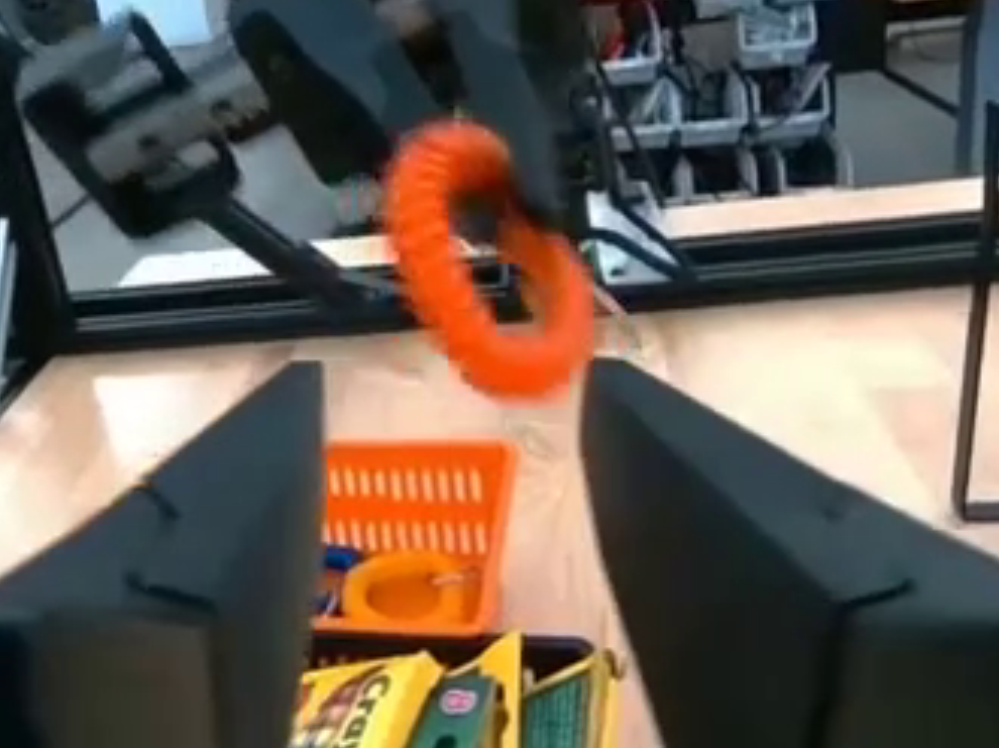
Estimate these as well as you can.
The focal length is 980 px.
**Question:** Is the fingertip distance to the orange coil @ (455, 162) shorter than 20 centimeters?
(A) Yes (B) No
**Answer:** (A) Yes

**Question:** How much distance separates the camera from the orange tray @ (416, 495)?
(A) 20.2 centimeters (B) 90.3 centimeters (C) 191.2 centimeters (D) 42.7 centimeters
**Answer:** (D) 42.7 centimeters

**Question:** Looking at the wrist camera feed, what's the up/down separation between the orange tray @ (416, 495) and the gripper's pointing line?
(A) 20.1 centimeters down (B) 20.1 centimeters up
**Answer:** (A) 20.1 centimeters down

